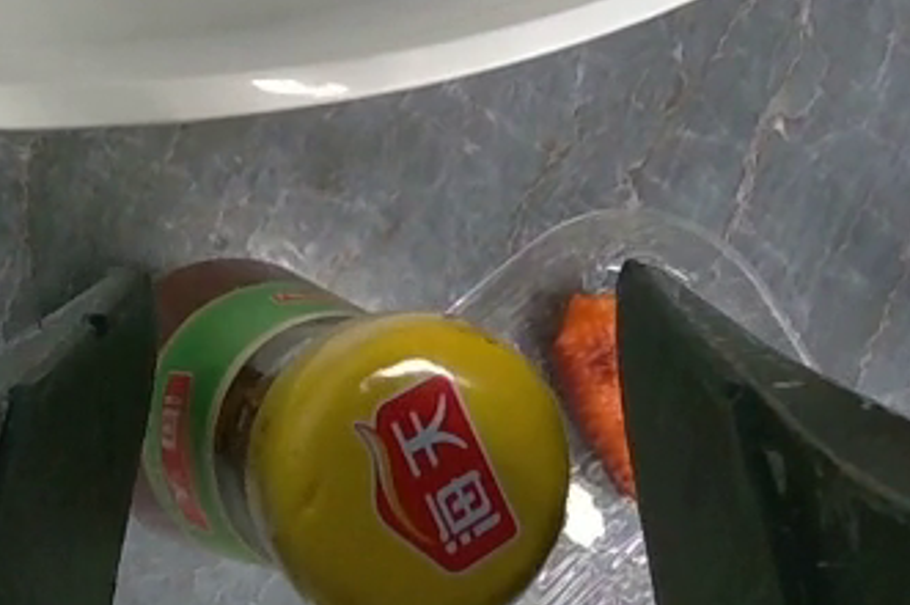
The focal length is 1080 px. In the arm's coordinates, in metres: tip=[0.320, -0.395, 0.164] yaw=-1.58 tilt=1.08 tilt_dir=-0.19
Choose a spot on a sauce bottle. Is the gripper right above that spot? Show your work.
Sauce bottle: at (347, 446)
Going straight down, the gripper lands at: (209, 329)
Offset right in the picture ≈ -0.016 m (measured in the arm's xy plane; from this camera angle, the point appears right of the landing spot)
Offset up in the picture ≈ -0.016 m
Picture right, in the arm's axes = (cos(yaw), sin(yaw)) = (cos(-1.58), sin(-1.58)) = (-0.009, -1.000)
Picture up, in the arm's axes = (-sin(yaw), cos(yaw)) = (1.000, -0.009)
Move = offset right × picture right + offset up × picture up = -0.016 × (-0.009, -1.000) + (-0.016) × (1.000, -0.009) = (-0.016, 0.016) m
Goal = tip + move = (0.320, -0.395) + (-0.016, 0.016) = (0.304, -0.379) m
Length of the move = √((-0.016)² + 0.016²) = 0.023 m
Lined up (within 0.02 m)? 0.023 ≥ 0.02, so no
